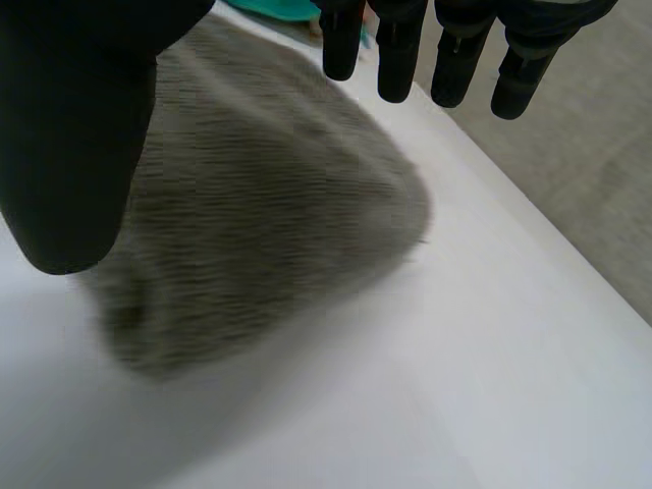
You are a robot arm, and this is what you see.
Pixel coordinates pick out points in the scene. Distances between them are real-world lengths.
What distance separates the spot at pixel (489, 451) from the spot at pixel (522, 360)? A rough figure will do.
4 inches.
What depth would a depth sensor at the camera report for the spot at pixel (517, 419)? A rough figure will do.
9 inches.
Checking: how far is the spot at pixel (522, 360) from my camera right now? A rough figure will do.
11 inches.
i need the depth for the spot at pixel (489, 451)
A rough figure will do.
8 inches.
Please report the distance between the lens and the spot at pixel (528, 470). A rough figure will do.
8 inches.
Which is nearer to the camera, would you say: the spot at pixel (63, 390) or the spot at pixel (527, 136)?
The spot at pixel (63, 390).
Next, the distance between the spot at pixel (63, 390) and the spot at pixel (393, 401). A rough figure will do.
6 inches.
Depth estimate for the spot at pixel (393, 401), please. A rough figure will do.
8 inches.
